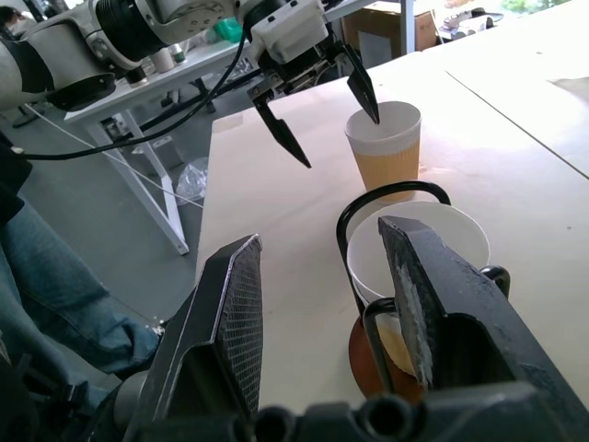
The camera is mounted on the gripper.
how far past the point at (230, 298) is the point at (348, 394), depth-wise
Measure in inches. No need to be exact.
7
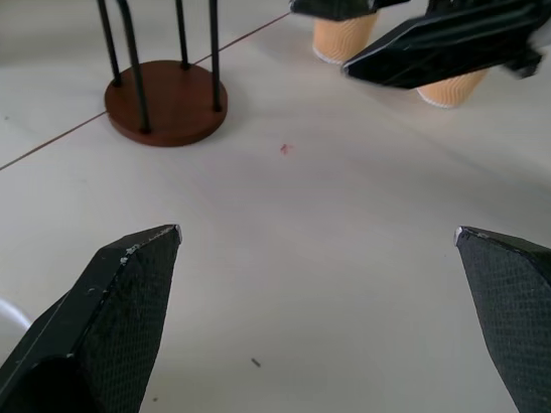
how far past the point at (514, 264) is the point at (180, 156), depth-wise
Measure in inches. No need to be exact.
9
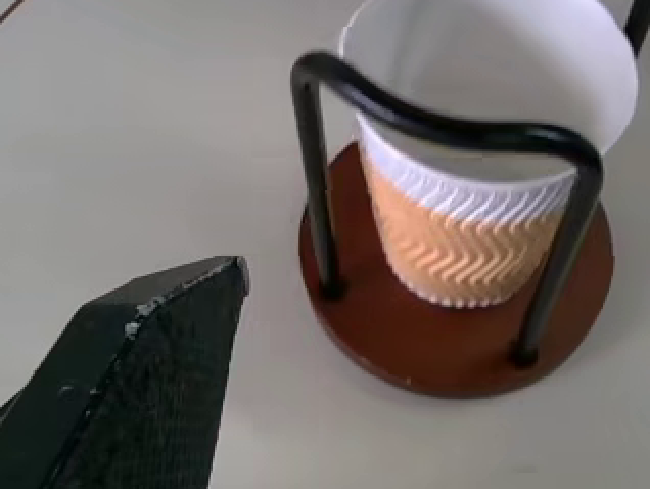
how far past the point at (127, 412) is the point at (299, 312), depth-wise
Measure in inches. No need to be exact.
7
